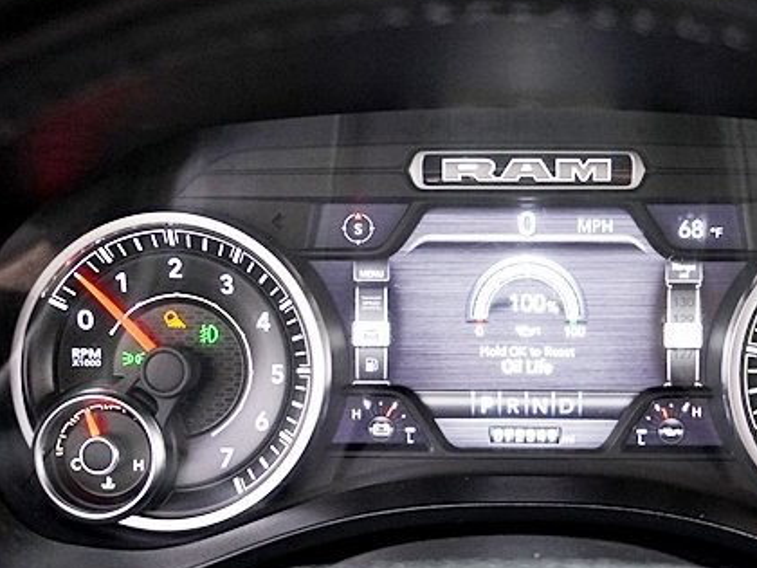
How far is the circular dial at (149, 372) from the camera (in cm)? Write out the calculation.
Edges: (7, 366), (331, 366)
Real size ~ 11.8 cm
Size in pixels = 331 - 7 = 324 px
Focal length ~ 1280 px
Depth = focal length * real size / size in pixels = 1280 * 11.8 / 324 = 46.6 cm
